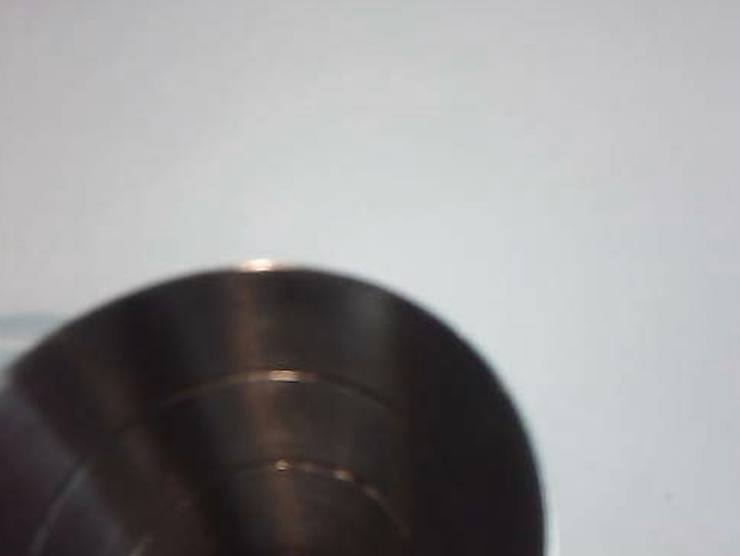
Point [573, 486] lies at roughly 18.8 centimeters from the camera.
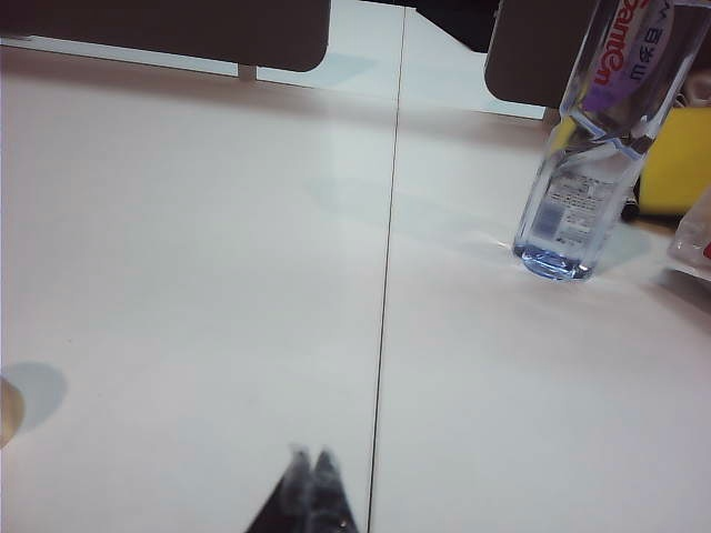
Point [380, 203] lies at roughly 43.6 centimeters from the camera.
